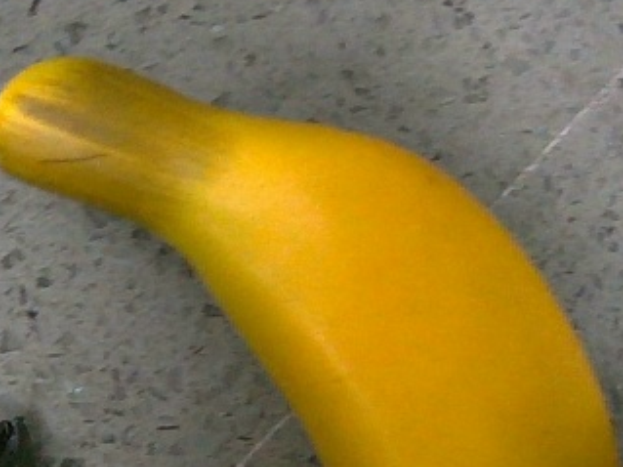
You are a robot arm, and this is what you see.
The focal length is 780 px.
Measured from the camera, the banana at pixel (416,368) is 9 centimetres away.
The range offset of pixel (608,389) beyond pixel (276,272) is 5 centimetres.
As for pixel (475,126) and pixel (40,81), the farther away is pixel (475,126).
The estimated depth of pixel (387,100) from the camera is 13 centimetres.
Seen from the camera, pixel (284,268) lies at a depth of 9 centimetres.
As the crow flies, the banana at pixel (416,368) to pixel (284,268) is 2 centimetres.
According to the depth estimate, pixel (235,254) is 9 centimetres from the camera.
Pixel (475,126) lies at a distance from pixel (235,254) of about 6 centimetres.
